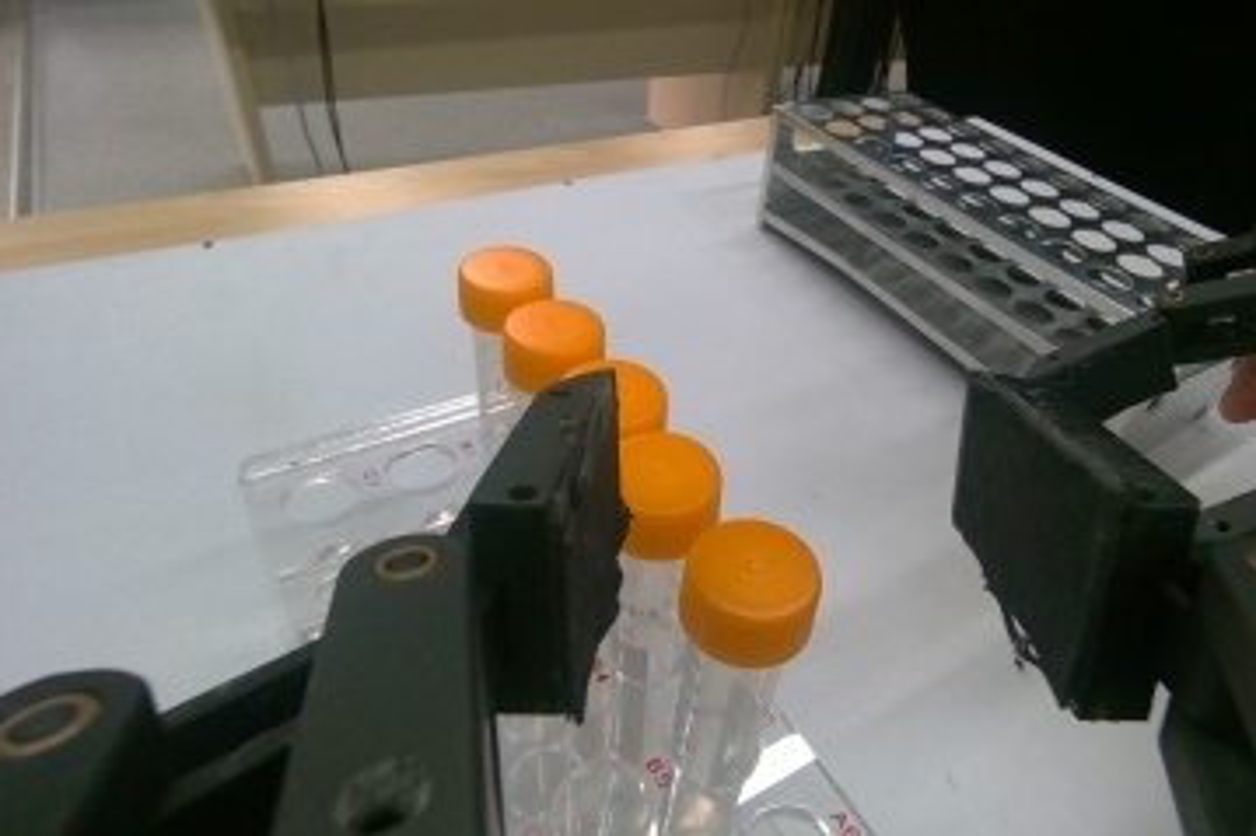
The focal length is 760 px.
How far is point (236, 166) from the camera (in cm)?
192.4
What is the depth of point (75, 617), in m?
0.220
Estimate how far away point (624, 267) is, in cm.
40.8
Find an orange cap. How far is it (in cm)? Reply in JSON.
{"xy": [753, 575], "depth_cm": 11.1}
